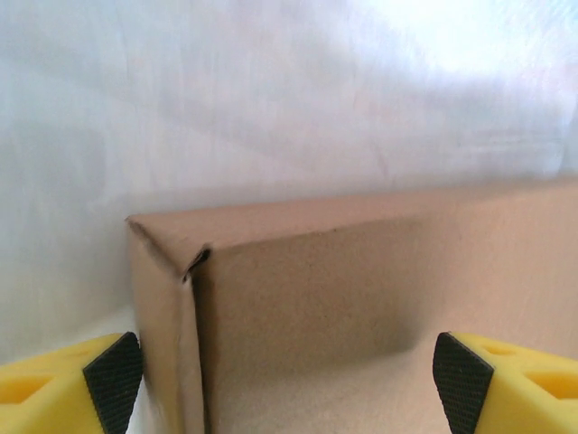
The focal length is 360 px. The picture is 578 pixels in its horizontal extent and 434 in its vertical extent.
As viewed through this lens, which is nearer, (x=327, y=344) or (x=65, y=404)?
(x=65, y=404)

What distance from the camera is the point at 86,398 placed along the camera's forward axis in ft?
0.237

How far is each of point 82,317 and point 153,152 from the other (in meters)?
0.052

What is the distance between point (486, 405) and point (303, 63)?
0.383 feet

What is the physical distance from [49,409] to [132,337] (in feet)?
0.114

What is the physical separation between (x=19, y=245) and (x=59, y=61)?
4.8 cm

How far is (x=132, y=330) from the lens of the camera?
10.8 centimetres

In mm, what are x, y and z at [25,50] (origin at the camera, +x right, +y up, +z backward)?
(-63, 41, -86)

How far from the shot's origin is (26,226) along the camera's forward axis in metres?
0.090

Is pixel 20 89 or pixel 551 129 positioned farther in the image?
pixel 551 129

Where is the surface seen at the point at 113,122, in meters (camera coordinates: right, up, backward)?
(-0.048, 0.027, -0.098)

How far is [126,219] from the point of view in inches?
4.01

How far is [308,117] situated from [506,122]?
150 millimetres

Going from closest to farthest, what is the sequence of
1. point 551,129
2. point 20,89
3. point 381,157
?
point 20,89 < point 381,157 < point 551,129

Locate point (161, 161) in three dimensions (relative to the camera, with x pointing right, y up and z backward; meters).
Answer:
(-0.037, 0.017, -0.107)

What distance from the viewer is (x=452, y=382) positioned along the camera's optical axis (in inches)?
3.49

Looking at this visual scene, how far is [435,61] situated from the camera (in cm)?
17.1

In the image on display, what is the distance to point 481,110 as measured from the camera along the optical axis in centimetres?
19.8

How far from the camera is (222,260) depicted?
79 mm

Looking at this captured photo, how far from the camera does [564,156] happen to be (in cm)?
26.7

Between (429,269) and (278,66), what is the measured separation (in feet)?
0.282

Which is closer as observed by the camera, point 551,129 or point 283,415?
point 283,415

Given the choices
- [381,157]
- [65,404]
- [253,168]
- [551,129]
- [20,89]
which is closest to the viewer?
[65,404]
